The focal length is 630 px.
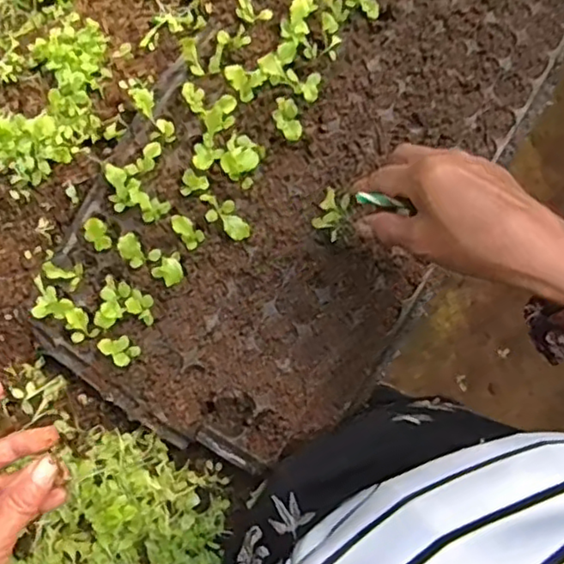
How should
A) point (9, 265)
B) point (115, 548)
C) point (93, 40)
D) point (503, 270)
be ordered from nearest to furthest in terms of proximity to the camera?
point (503, 270) < point (115, 548) < point (9, 265) < point (93, 40)

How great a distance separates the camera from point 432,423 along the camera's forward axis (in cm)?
43.0

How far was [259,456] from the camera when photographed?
464 mm

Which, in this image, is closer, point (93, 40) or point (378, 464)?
point (378, 464)

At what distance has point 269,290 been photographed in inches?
19.34

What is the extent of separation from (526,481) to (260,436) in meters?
0.238

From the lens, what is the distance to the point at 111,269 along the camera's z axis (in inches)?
18.89

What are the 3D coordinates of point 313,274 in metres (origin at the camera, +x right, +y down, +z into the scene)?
(0.023, -0.005, 0.499)

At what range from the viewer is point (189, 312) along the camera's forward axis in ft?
1.556

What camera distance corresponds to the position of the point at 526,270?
35.8 cm

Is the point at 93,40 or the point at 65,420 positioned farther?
the point at 93,40

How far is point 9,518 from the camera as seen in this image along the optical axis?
0.310 m

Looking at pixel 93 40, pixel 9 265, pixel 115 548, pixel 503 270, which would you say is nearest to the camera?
pixel 503 270

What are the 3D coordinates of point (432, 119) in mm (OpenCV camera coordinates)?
(124, -134, 552)

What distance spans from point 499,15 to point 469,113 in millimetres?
107

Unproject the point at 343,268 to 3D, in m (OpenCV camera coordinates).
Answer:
(0.047, -0.009, 0.504)

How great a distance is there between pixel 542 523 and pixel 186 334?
11.45 inches

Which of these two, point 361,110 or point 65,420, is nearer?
point 65,420

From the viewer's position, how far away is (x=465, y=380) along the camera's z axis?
1.467 m

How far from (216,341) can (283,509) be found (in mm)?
143

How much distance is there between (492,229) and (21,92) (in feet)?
1.330

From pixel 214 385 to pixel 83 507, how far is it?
0.434ft

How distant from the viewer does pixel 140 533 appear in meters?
0.453
